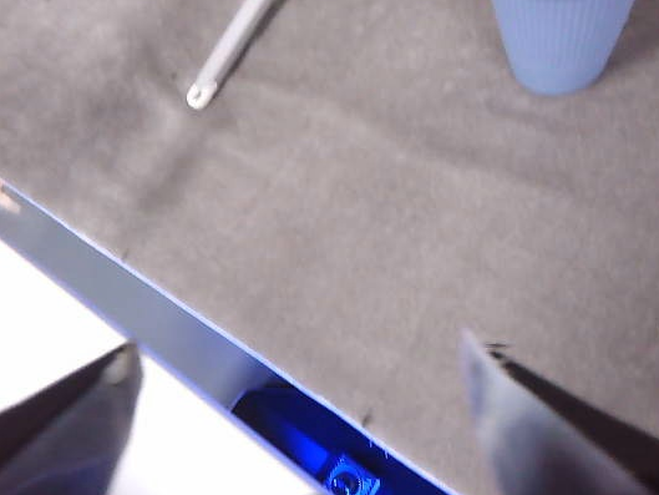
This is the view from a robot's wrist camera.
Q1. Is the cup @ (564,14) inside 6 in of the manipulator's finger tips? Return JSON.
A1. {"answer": false}

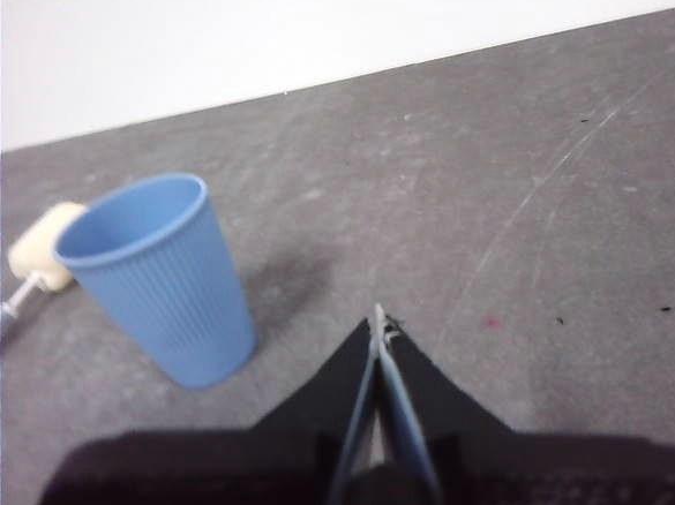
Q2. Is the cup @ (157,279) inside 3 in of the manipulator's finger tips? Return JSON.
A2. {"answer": false}

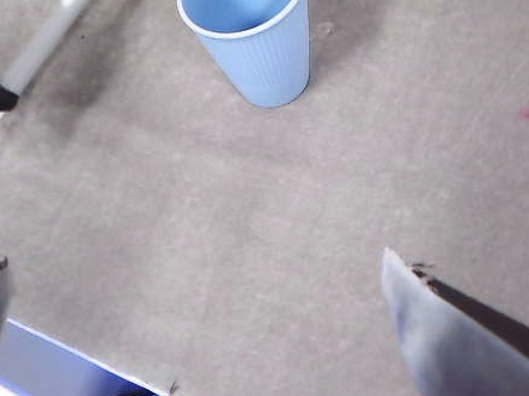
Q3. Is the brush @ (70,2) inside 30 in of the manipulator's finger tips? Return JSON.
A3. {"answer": true}

